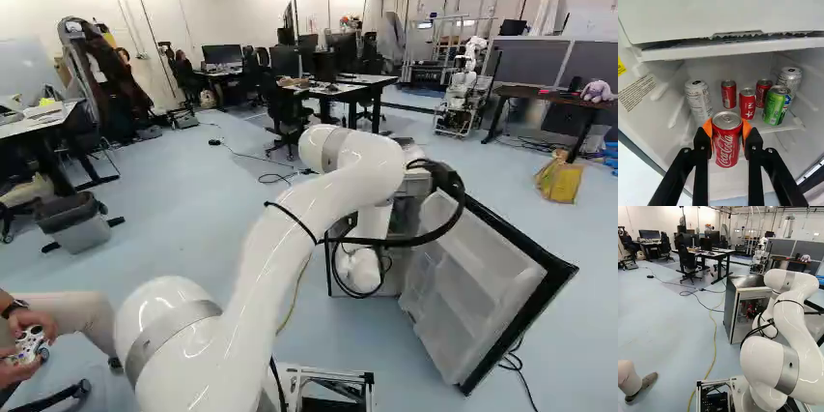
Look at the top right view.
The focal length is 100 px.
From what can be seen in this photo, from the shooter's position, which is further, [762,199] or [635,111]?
[635,111]

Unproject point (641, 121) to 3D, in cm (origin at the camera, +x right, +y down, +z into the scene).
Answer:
(-13.6, 3.3, 18.3)

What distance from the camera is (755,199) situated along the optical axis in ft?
0.24

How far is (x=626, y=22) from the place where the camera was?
14.9 centimetres

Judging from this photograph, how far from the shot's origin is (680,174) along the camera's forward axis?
0.10m

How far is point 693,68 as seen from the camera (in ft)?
1.54

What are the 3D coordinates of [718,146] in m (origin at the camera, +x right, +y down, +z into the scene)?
(-0.003, 0.065, 0.149)

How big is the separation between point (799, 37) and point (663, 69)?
30.0 centimetres

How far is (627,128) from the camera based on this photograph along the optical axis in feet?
0.52

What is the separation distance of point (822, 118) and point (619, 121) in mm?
422

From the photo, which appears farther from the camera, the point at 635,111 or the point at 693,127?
the point at 693,127

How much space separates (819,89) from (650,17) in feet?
1.23

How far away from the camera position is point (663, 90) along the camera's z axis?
0.816 feet

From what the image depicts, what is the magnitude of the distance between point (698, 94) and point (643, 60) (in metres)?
0.12

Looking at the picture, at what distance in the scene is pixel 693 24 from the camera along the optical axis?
0.16m

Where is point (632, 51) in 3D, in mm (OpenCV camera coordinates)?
(-144, -84, 177)

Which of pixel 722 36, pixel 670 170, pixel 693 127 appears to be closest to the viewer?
pixel 670 170

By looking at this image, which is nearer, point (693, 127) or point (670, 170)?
point (670, 170)

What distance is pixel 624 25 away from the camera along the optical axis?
0.494 feet

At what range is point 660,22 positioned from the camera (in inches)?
5.98

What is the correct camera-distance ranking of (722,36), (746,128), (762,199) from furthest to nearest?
(722,36)
(746,128)
(762,199)

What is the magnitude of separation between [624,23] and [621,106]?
4.56 inches

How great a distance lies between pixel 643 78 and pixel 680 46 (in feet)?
0.30
